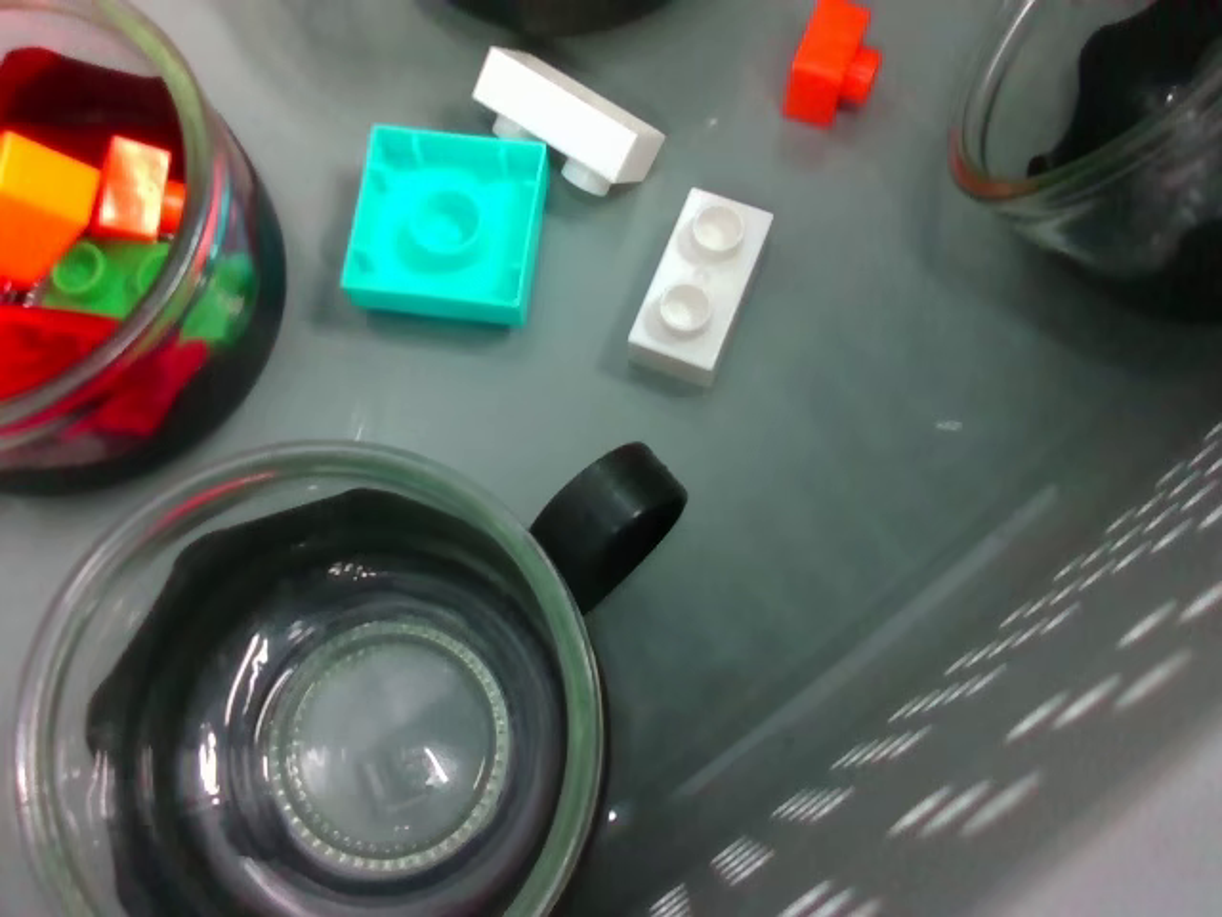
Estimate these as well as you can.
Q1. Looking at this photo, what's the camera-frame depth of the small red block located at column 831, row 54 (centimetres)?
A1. I'd estimate 20.5cm.

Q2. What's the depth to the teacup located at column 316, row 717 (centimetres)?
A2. I'd say 18.8cm.

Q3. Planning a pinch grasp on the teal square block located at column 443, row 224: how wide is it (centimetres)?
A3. Close to 3.3cm.

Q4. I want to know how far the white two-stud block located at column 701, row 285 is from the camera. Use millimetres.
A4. That's 199mm.

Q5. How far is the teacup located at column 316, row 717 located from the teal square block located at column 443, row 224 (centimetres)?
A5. I'd say 8.7cm.

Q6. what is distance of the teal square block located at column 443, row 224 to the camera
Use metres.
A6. That's 0.207m.

